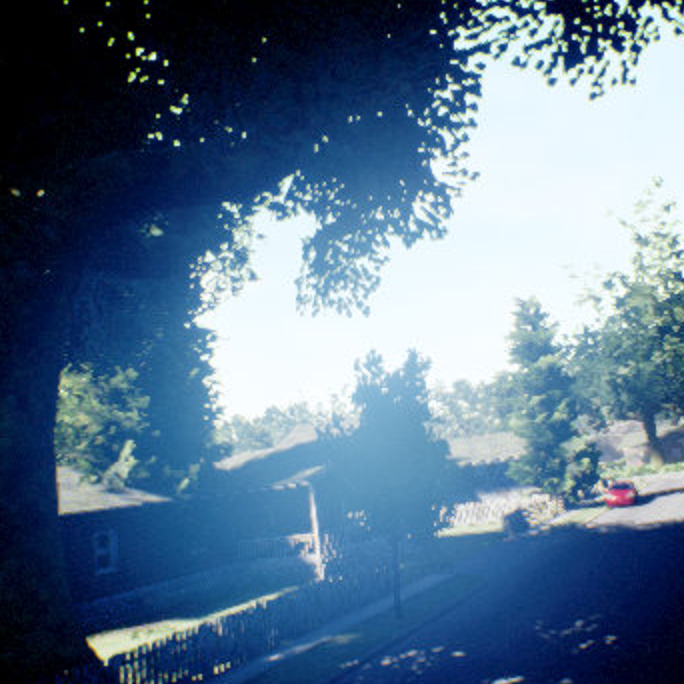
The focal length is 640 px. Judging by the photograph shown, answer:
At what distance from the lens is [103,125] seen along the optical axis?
1274 centimetres

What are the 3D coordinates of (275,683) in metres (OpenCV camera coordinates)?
(-1.40, 7.38, 13.87)

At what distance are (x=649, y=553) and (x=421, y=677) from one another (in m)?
14.1

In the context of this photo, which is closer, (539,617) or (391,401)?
(539,617)

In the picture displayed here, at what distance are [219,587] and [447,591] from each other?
1375cm

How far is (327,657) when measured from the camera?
1530 cm

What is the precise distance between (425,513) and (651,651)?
7.76m

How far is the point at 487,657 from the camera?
13.6m

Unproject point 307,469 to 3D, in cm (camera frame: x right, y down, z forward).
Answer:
(-161, 627, 3151)

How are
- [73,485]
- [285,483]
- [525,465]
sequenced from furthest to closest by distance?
[525,465] > [285,483] > [73,485]

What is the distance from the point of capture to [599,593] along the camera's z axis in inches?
702

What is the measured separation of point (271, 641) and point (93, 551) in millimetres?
11366

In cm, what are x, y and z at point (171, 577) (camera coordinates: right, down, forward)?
(-737, 1032, 2852)

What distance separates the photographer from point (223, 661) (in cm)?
1596

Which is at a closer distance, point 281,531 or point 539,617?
point 539,617

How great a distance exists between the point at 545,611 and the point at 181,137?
2056cm

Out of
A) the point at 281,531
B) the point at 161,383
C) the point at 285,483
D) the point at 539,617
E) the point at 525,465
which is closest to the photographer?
the point at 539,617

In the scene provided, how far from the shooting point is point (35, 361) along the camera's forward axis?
14.6 meters

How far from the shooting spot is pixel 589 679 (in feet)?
36.9

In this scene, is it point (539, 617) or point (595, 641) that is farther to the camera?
point (539, 617)

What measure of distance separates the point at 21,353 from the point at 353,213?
1439 centimetres

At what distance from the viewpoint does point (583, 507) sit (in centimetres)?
4521

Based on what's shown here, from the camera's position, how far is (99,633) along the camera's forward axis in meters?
24.0
